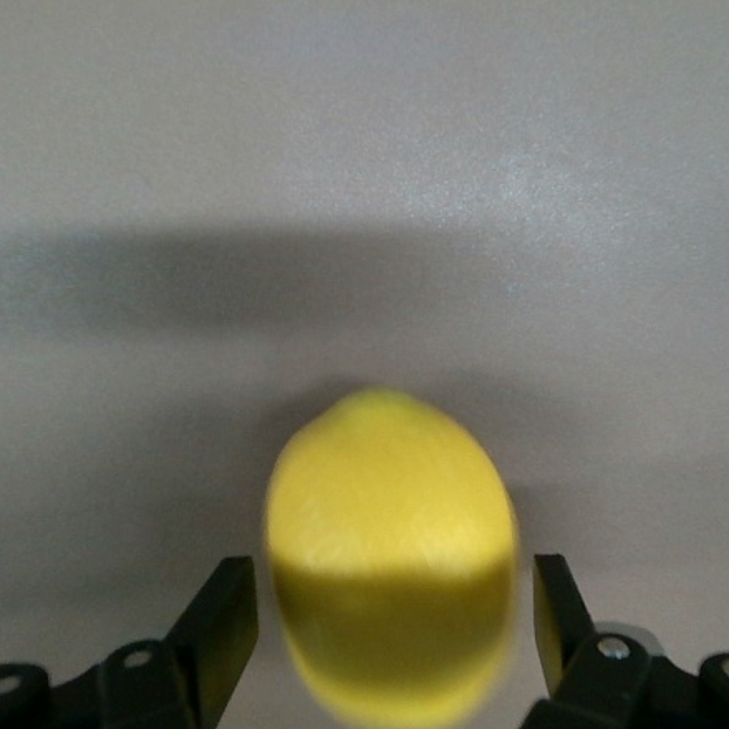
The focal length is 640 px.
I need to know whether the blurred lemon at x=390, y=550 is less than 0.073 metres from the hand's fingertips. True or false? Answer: True
